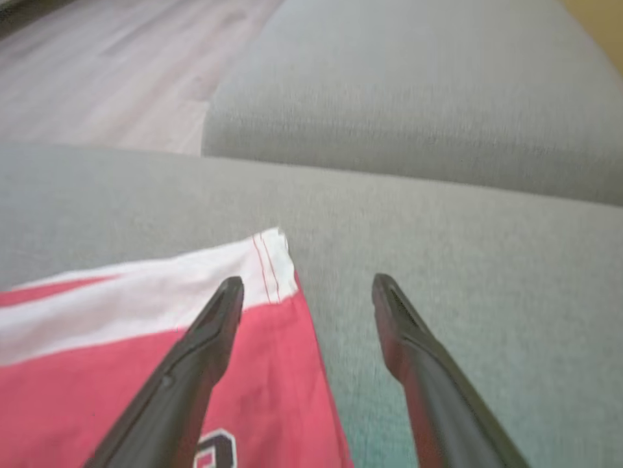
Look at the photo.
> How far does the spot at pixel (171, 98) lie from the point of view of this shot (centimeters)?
113.0 cm
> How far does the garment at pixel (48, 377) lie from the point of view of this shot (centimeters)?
12.7 cm
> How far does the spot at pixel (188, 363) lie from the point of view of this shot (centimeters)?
6.9 cm
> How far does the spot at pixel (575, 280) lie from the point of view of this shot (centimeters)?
18.2 cm
